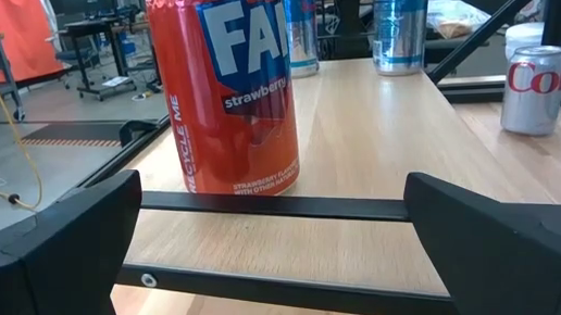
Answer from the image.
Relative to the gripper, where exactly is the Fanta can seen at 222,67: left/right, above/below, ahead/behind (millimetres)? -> About 19 millimetres left, 26 millimetres up and 55 millimetres forward.
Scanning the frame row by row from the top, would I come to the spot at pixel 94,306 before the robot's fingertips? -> No.
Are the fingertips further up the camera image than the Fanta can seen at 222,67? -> No.
